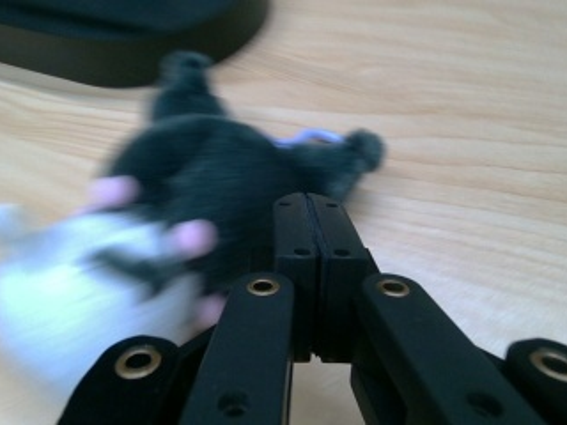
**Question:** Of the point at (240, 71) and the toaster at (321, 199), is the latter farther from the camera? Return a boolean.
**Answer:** I can't answer that: there isn't a toaster in the photo.

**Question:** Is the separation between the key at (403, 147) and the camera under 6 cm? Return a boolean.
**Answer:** I can't tell, because I don't see any key.

